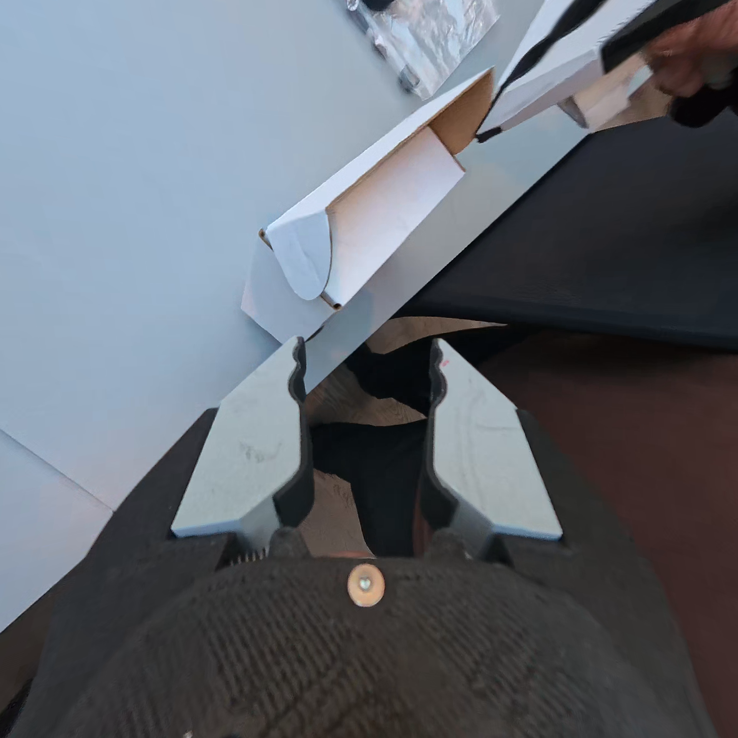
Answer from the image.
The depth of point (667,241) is 24.4 centimetres.
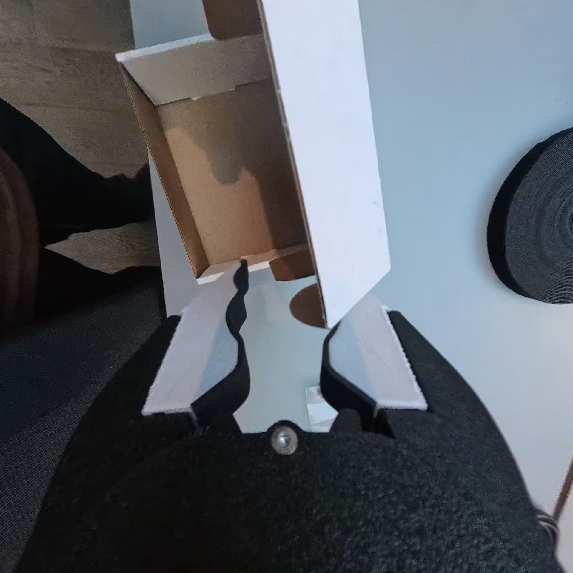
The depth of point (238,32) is 13.9 centimetres.
